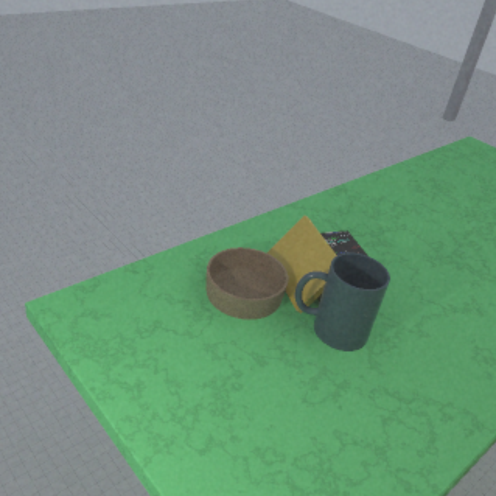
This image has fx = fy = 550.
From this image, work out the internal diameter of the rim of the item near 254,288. about 11.1 cm
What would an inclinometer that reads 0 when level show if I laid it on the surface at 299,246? about 53 deg
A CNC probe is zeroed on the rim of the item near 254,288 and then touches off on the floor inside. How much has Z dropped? about 3.6 cm
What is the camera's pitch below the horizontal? about 36 deg
